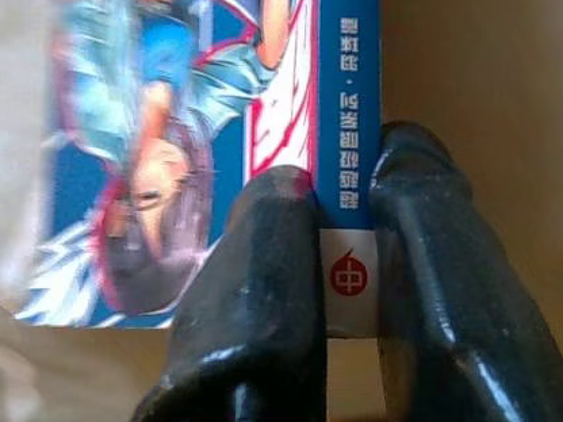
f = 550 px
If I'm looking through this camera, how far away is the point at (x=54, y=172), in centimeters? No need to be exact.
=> 19cm.
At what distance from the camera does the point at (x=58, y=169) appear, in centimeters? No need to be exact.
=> 19cm.
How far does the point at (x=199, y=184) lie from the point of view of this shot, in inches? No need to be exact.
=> 6in.
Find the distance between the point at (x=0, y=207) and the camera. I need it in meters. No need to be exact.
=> 0.21m.
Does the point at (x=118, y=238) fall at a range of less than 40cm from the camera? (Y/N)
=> Y.
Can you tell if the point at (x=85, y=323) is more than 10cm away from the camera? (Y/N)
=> Y.
